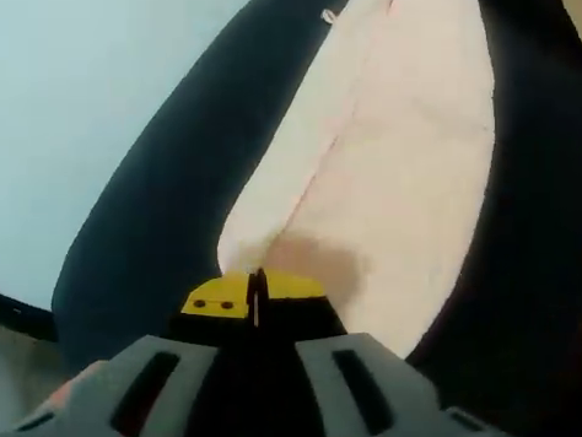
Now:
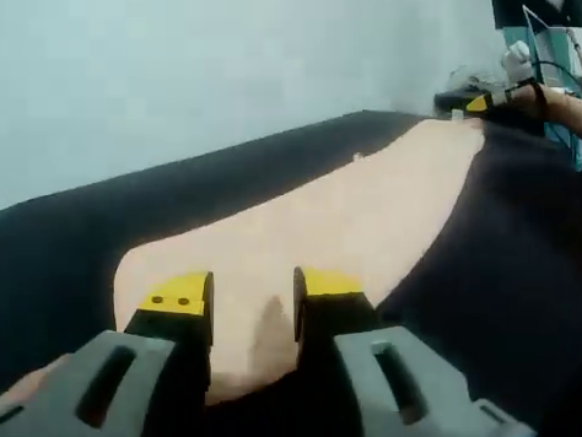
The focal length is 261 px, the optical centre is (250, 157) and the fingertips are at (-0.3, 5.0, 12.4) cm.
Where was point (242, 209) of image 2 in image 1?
[277, 125]
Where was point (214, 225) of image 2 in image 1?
[267, 156]
